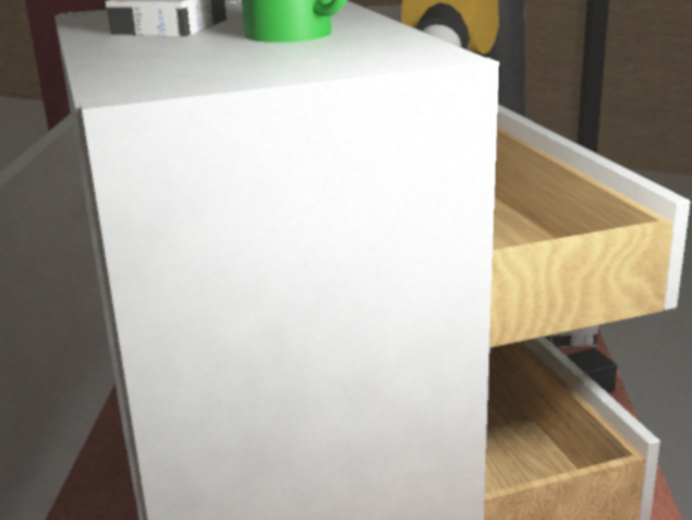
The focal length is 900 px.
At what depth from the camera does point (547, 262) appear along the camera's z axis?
2.374 ft

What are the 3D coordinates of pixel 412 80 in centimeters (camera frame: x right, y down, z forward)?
(4.4, -12.0, 59.7)

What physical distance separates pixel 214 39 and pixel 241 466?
339 mm

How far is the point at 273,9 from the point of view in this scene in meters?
0.696

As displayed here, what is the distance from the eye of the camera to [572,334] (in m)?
1.226

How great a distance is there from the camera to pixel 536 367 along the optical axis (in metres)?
1.015

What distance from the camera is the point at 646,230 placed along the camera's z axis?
0.743 m

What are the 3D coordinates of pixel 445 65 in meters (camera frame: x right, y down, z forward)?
(0.068, -0.132, 0.610)

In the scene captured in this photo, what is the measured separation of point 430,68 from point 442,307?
18.1 cm

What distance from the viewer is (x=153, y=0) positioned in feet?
2.444

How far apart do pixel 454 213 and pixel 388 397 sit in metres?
0.153

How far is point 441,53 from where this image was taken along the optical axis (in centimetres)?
64.8

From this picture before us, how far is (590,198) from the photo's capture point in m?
0.849

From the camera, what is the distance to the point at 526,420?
1.048 metres

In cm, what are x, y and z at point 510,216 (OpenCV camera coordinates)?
(18.0, -4.8, 98.7)

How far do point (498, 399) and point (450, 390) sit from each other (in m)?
0.401
